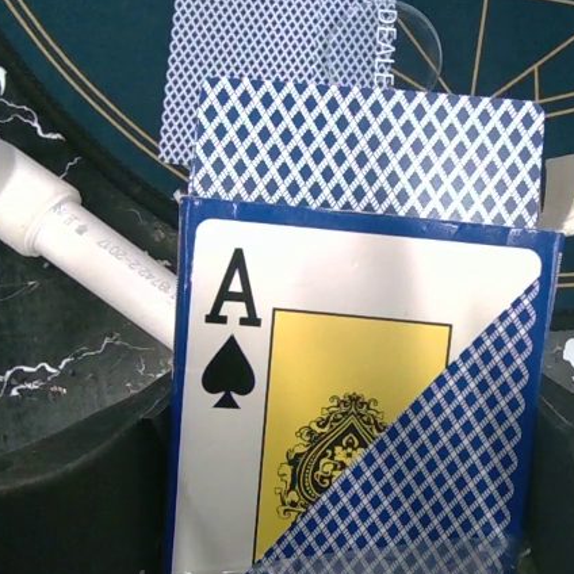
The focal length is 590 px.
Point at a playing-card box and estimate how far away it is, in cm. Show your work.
Pixel: (362, 318)
Edges: (175, 397), (530, 429)
Apparent size = sqrt((530 - 175)**2 + (429 - 397)**2) = 356 px
Real size ~ 6.1 cm
Depth = focal length * real size / apparent size = 590 * 6.1 / 356 = 10.1 cm
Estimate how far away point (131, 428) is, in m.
0.089
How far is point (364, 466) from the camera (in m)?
0.102
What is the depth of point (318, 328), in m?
0.101
